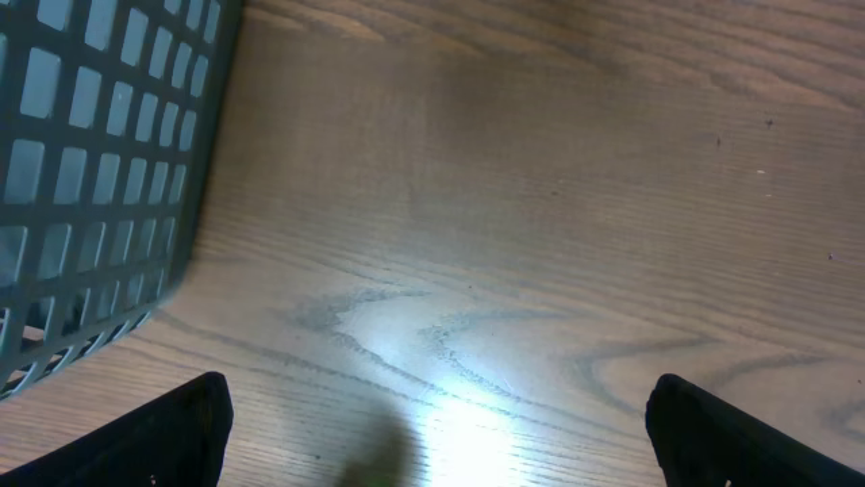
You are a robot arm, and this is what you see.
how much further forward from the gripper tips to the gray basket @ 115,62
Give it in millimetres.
The approach depth from the fingertips to the gray basket @ 115,62 is about 156 mm.

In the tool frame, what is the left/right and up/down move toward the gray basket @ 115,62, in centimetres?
Aligning the claw with the gray basket @ 115,62 in the gripper's frame takes 15.4 cm left and 5.9 cm up.

